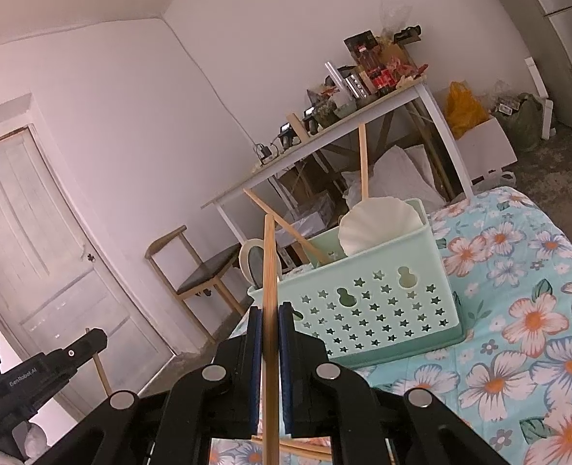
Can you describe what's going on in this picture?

A black gripper reaches over a table covered with a blue floral cloth, where a mint-green perforated basket holds utensils with wooden handles. Behind the table are a cluttered shelf, a chair and a pale door against a plain wall. The whole view is tilted.

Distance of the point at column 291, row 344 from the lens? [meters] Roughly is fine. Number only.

0.09

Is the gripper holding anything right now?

Yes, it has a long, thin wooden handle or stick between its fingers.

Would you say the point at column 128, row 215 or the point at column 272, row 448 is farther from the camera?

point at column 128, row 215

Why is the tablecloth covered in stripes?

It isn't striped; it has a floral pattern.

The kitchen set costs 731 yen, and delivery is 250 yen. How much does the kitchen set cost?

The kitchen set costs 731 yen.

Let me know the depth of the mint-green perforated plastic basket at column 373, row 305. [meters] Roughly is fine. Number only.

0.26

